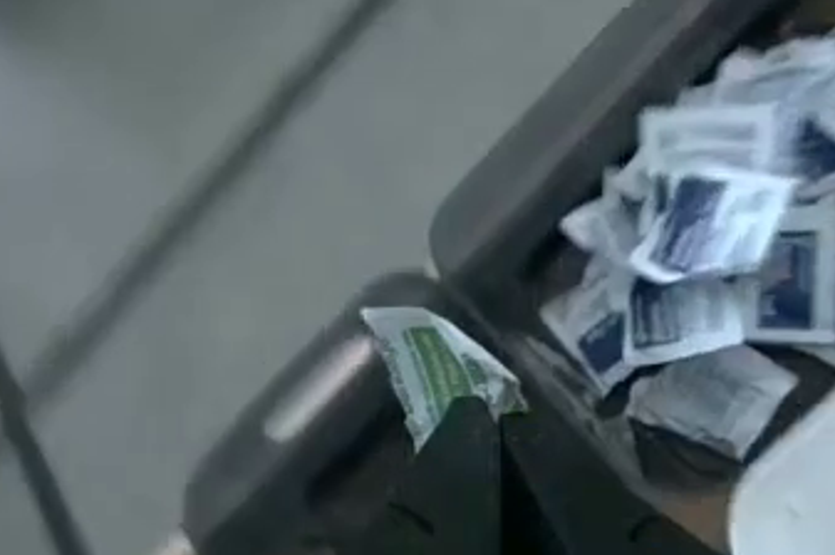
### The white packet at pixel x=712, y=397 — how wide is it in reality?
4.4 cm.

